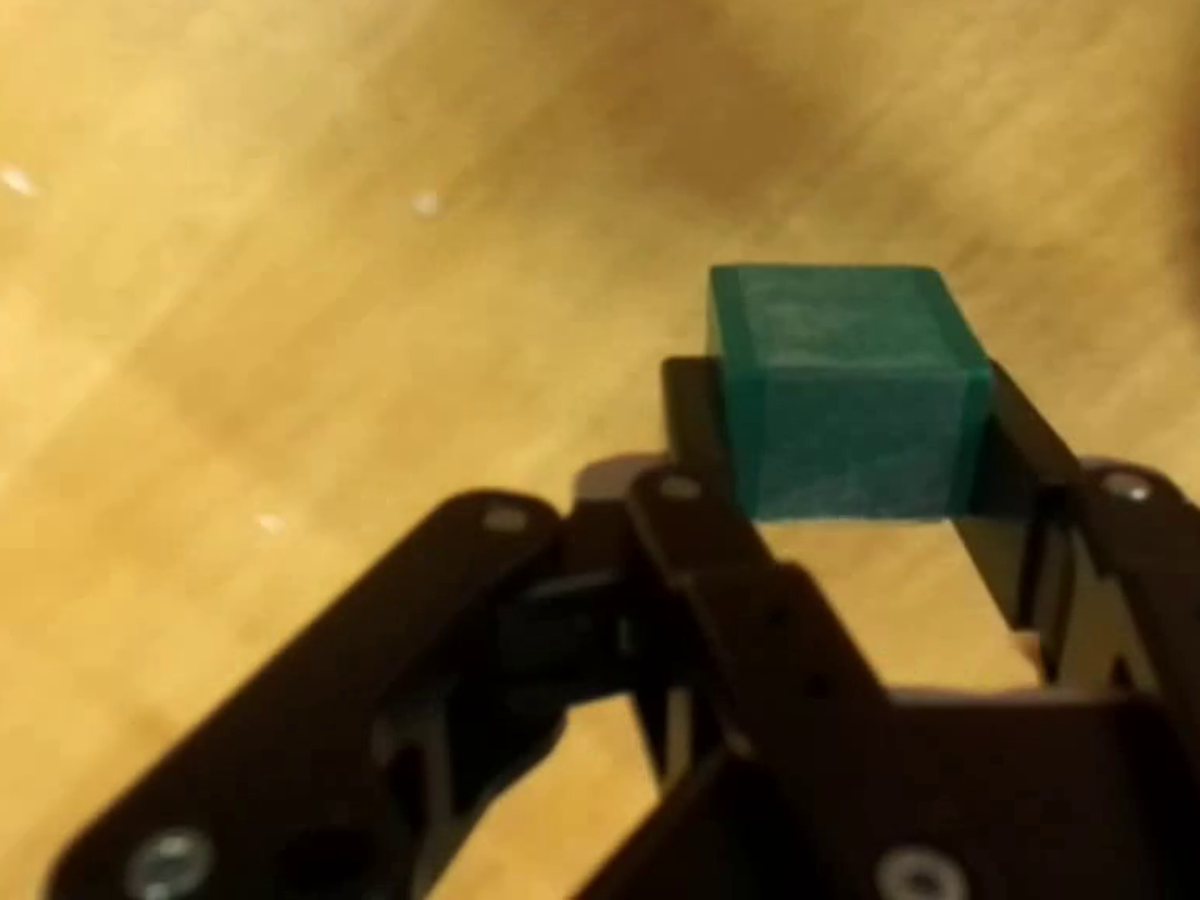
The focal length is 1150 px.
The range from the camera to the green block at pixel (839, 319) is 16.1 centimetres.
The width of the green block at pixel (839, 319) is 3.5 centimetres.
